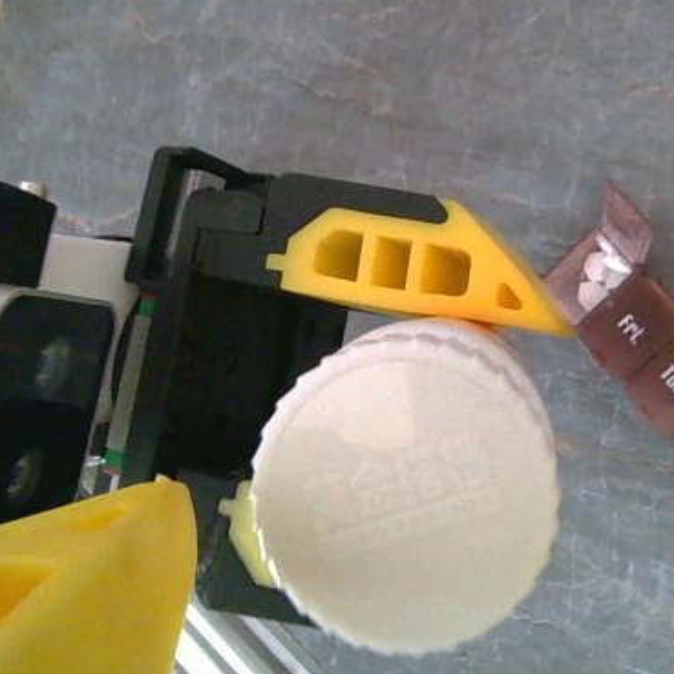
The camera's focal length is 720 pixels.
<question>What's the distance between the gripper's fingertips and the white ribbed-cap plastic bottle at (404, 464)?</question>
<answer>1.0 centimetres</answer>
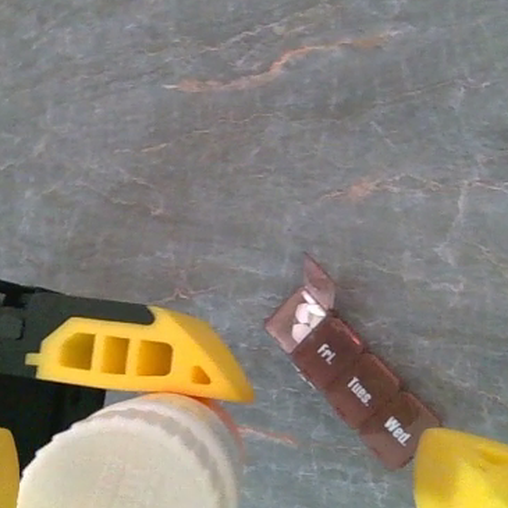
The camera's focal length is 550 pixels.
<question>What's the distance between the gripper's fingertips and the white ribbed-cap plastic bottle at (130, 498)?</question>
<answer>2.0 centimetres</answer>
